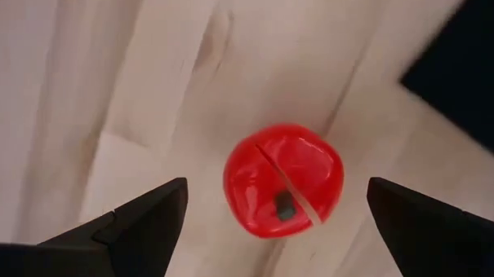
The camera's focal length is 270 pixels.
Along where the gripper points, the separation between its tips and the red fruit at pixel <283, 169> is 1.6 centimetres.
